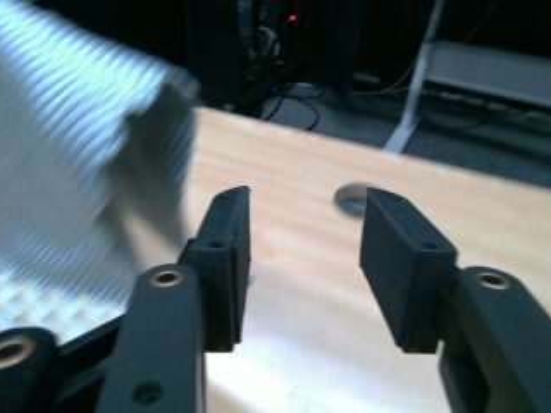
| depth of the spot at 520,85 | 1.24 metres |
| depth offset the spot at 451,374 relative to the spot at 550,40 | -1.33 metres |
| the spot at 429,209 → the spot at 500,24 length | 1.50 metres |
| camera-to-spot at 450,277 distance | 0.08 metres |
